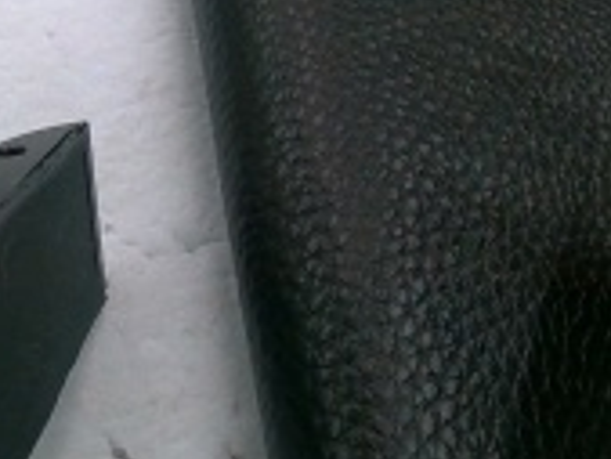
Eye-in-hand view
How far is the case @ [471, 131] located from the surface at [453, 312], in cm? They're about 2.3 centimetres apart.
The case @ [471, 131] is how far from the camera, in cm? Roughly 9.4 centimetres from the viewpoint.
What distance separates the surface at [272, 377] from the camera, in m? 0.083 metres.
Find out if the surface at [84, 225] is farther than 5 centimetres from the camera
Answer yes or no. yes
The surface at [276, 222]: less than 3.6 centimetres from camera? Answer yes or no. no
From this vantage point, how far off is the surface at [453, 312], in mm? It's 84 millimetres away.
